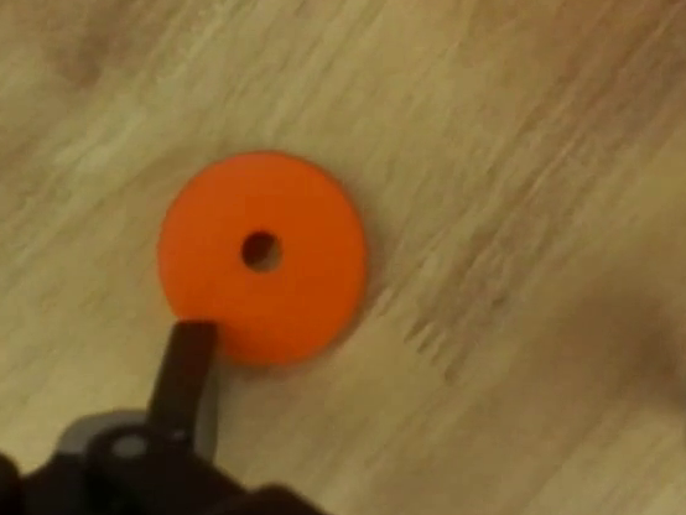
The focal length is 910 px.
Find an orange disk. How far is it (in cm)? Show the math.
Location: (260, 238)
Edges: (182, 189), (349, 323)
Size in pixels = √((349 - 182)² + (323 - 189)²) = 214 px
Real size ≈ 3.8 cm
Depth = focal length × real size / size in pixels = 910 × 3.8 / 214 = 16.2 cm
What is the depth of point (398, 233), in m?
0.168
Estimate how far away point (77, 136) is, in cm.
16.7
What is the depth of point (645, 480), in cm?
16.7
